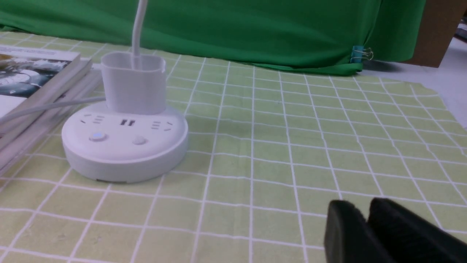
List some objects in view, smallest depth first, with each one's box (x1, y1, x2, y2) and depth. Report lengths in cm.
- green cloth: [0, 0, 425, 75]; 63.8 cm
- binder clip: [350, 46, 374, 63]; 65.1 cm
- brown cardboard box: [404, 0, 467, 68]; 71.8 cm

